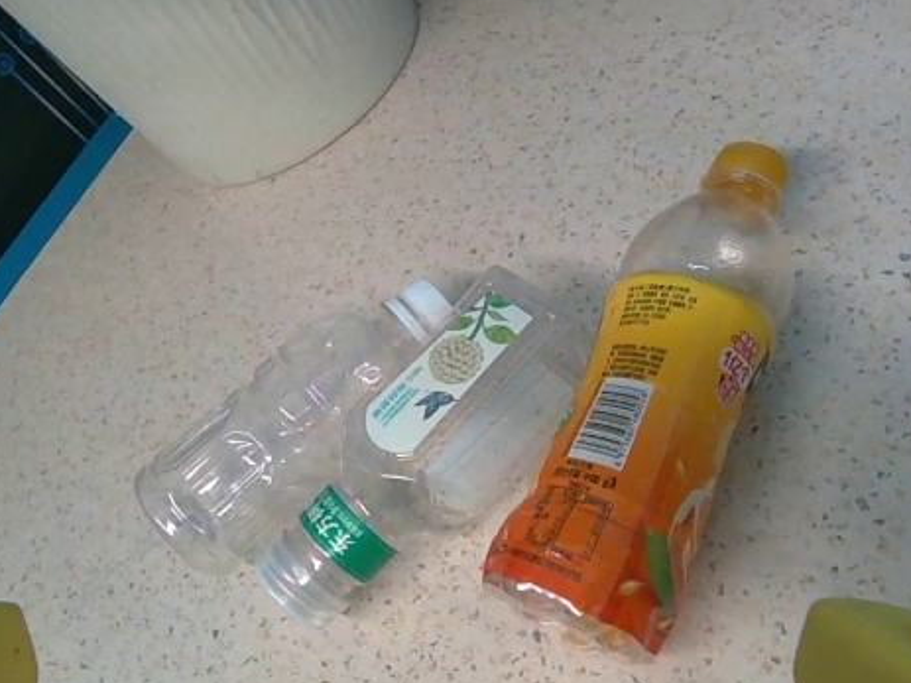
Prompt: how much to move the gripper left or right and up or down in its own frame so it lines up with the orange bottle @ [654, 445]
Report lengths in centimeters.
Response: The gripper should go 7.9 cm right and 6.4 cm down.

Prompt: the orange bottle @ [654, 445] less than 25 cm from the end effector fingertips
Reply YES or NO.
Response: YES.

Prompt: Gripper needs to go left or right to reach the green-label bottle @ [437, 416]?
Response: Easy: right.

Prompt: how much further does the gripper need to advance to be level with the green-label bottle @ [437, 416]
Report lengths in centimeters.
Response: Something like 18.3 cm.

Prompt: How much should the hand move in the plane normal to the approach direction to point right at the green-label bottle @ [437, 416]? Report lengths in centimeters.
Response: It's 1.2 cm right and 7.8 cm down.

